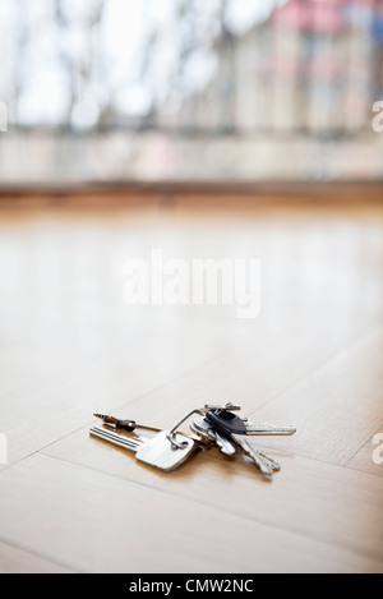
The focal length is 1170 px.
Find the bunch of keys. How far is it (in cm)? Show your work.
Position in the image: (202, 437)
Edges: (90, 432), (291, 434)
Apparent size = sqrt((291 - 90)^2 + (434 - 432)^2) = 201 px
True size ≈ 12.1 cm
Depth = focal length * true size / apparent size = 1170 * 12.1 / 201 = 70.4 cm
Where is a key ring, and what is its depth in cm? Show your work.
Position in the image: (190, 414)
Edges: (167, 439), (231, 404)
Apparent size = sqrt((231 - 167)^2 + (439 - 404)^2) = 73 px
True size ≈ 4.4 cm
Depth = focal length * true size / apparent size = 1170 * 4.4 / 73 = 70.5 cm
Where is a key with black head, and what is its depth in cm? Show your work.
Position in the image: (240, 439)
Edges: (212, 410), (273, 473)
Apparent size = sqrt((273 - 212)^2 + (473 - 410)^2) = 88 px
True size ≈ 5.3 cm
Depth = focal length * true size / apparent size = 1170 * 5.3 / 88 = 70.5 cm
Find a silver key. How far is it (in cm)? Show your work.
Position in the image: (151, 447)
Edges: (90, 432), (189, 456)
Apparent size = sqrt((189 - 90)^2 + (456 - 432)^2) = 102 px
True size ≈ 6.0 cm
Depth = focal length * true size / apparent size = 1170 * 6.0 / 102 = 68.8 cm
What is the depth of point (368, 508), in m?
0.63
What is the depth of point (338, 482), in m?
0.66
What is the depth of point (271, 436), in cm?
71.9
